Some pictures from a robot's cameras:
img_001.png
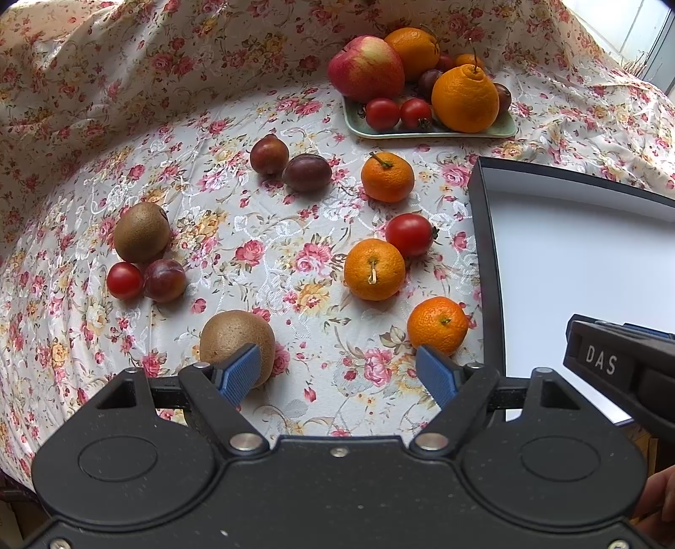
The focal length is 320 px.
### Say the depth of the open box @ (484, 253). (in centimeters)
21.0cm.

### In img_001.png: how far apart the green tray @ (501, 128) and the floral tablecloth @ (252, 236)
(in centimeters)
27.9cm.

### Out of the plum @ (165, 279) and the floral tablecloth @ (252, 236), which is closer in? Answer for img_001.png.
The plum.

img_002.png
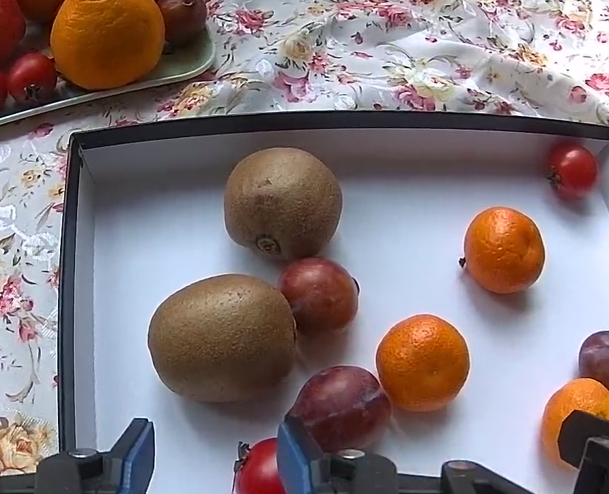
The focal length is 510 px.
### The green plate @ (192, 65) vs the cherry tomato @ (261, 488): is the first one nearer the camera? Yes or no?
No.

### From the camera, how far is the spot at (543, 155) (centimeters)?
29.2cm.

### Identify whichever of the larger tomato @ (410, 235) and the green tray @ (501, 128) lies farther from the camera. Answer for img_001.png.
The green tray.

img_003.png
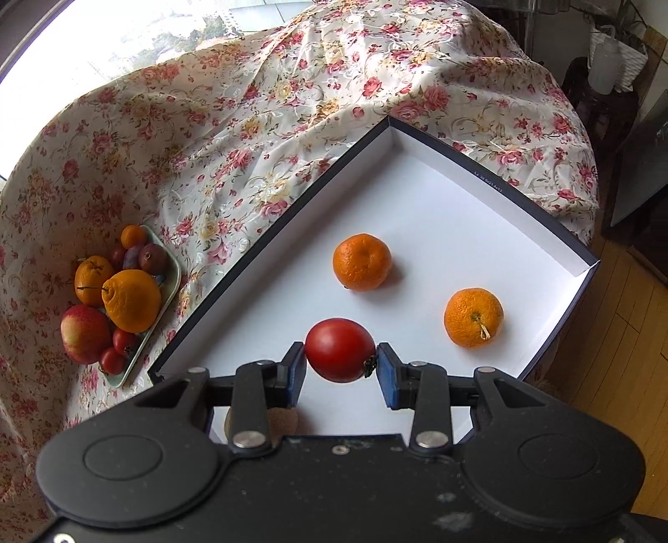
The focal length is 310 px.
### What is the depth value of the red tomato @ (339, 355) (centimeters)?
12.1cm.

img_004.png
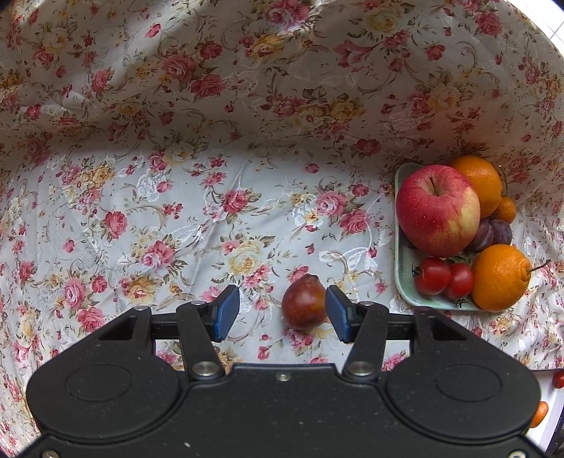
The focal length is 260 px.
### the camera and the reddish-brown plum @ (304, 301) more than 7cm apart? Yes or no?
Yes.

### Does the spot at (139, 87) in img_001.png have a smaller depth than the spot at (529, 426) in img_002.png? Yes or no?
No.

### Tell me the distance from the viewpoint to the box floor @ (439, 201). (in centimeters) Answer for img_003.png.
25.5cm.

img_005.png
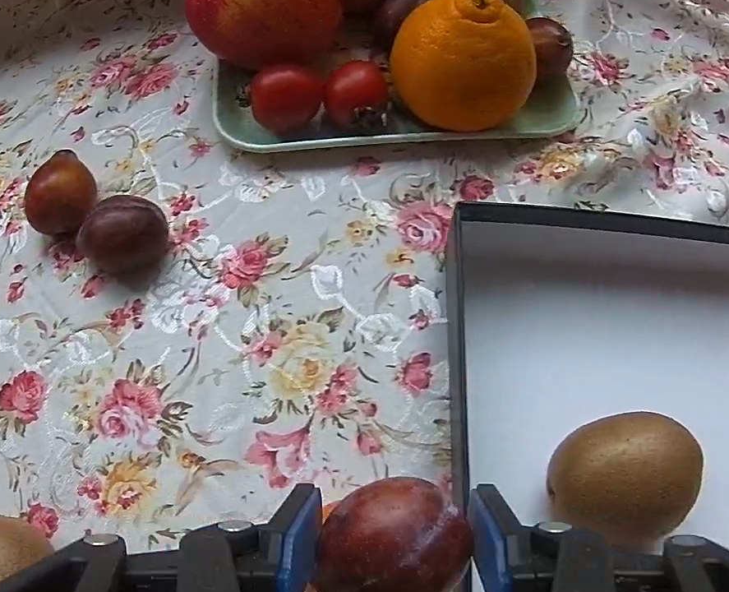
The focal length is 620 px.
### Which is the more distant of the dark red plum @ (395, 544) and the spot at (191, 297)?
The spot at (191, 297).

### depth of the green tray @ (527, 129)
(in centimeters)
29.7cm.

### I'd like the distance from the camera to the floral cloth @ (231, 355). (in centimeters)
24.5cm.

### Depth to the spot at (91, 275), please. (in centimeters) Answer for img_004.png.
18.1cm.

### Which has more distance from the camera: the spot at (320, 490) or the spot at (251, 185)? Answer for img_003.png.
The spot at (251, 185).

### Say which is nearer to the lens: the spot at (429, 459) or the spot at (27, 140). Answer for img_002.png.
The spot at (429, 459).

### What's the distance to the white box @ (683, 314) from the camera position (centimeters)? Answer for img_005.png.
25.6cm.

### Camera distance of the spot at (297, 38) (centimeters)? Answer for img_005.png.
27.1cm.

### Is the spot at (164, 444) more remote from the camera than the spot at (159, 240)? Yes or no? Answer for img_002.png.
No.

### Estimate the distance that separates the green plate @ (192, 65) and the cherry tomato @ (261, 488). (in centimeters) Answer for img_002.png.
24.8cm.

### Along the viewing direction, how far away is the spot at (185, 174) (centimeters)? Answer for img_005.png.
28.4cm.

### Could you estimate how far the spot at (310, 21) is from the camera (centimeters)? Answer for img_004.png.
13.6cm.

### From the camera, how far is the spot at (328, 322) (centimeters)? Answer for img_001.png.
22.5cm.

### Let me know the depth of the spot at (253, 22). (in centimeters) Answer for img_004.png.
14.2cm.

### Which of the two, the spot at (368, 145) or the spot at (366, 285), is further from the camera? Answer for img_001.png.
The spot at (368, 145).

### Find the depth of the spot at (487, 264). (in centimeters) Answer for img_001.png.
20.5cm.

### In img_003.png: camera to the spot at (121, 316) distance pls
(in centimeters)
25.7cm.

